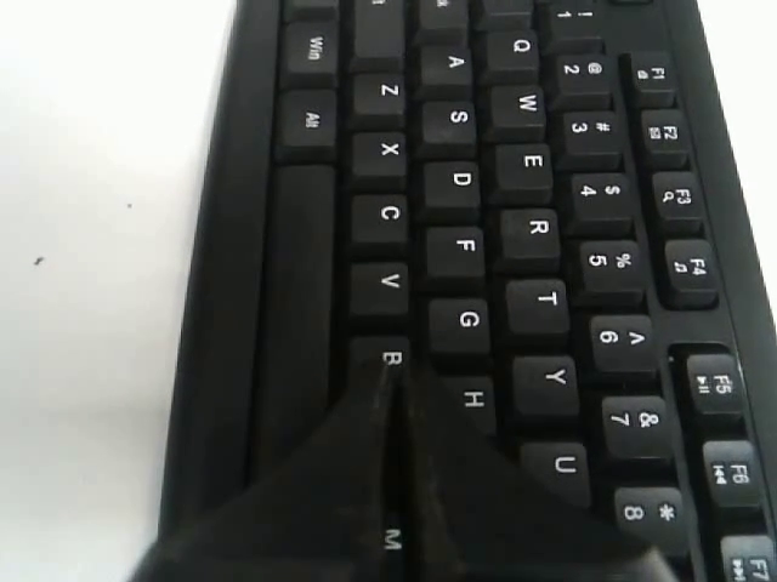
**Question:** Am I, at my fingertips, closer than 22 centimeters to the key at pixel <308, 63>? Reply YES or NO.
**Answer:** YES

**Question:** Am I, at my fingertips, closer than 4 centimeters to the keyboard at pixel <483, 190>? Reply YES or NO.
**Answer:** NO

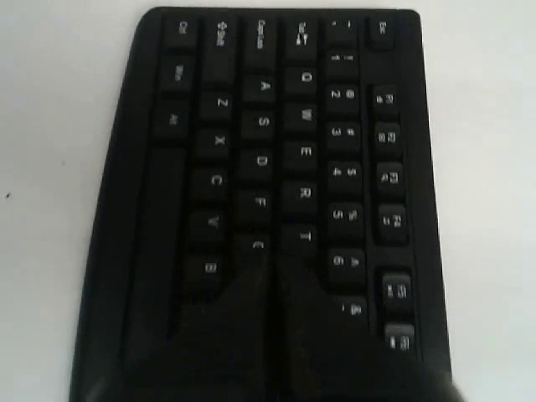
**Question:** Am I, at my fingertips, closer than 10 centimeters to the key at pixel <261, 29>? Reply YES or NO.
**Answer:** NO

**Question:** Am I, at my fingertips, closer than 6 centimeters to the keyboard at pixel <270, 133>? Reply YES or NO.
**Answer:** NO

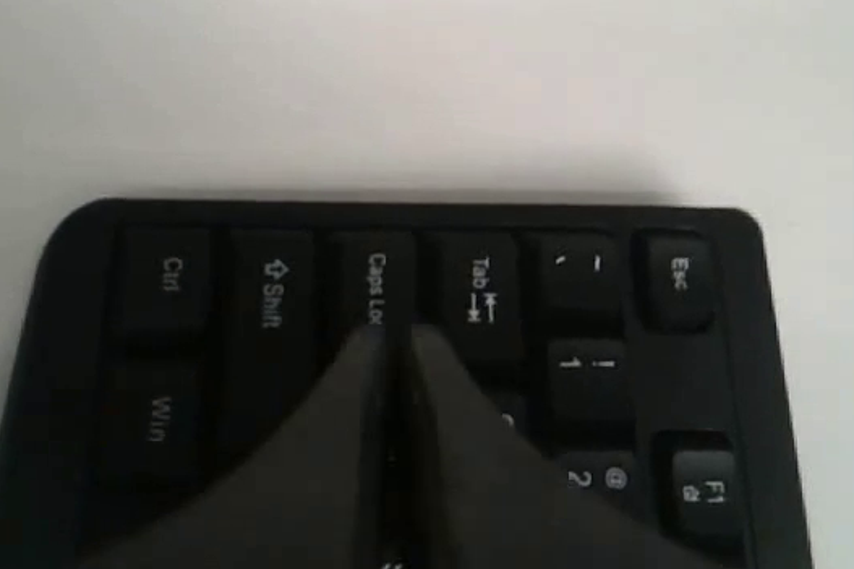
**Question:** Am I, at my fingertips, closer than 9 centimeters to the keyboard at pixel <614, 326>? Reply YES or NO.
**Answer:** YES

**Question:** Am I, at my fingertips, closer than 2 centimeters to the key at pixel <273, 355>? Reply YES or NO.
**Answer:** NO

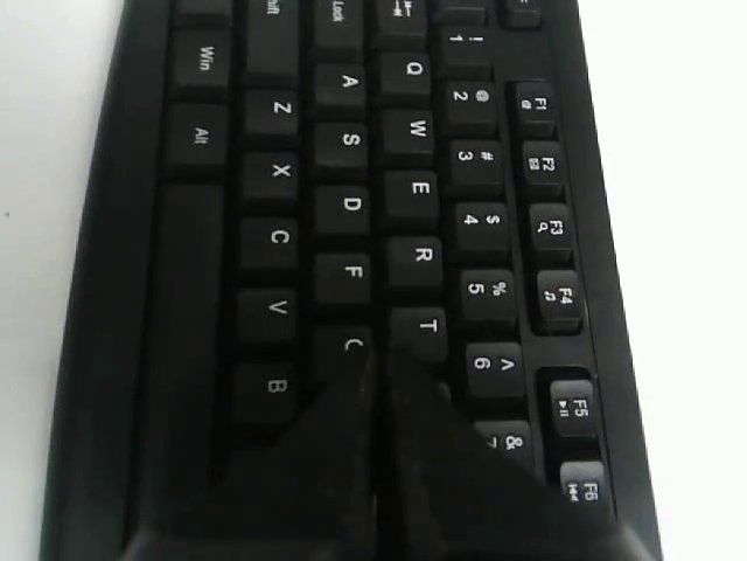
**Question:** Am I, at my fingertips, closer than 9 centimeters to the keyboard at pixel <330, 180>? Reply YES or NO.
**Answer:** YES

**Question:** Am I, at my fingertips, closer than 6 centimeters to the key at pixel <273, 29>? Reply YES or NO.
**Answer:** NO

